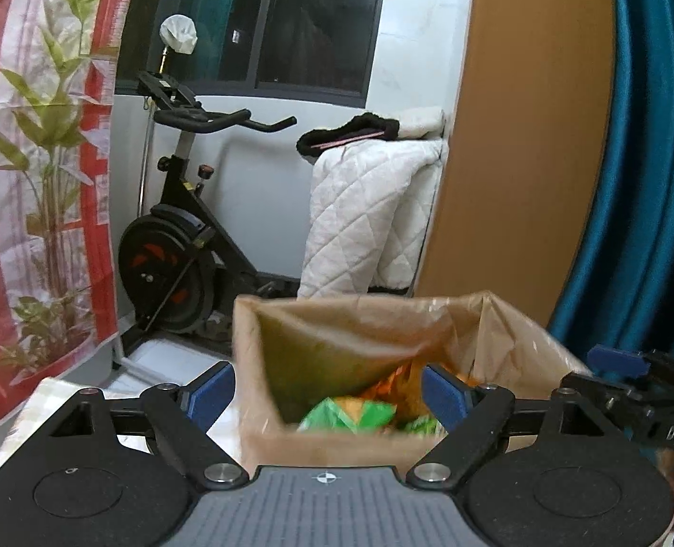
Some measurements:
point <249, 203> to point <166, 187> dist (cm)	36
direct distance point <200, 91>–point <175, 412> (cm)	163
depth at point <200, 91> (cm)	135
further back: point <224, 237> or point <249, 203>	point <249, 203>
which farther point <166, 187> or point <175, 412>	point <166, 187>
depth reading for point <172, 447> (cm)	6
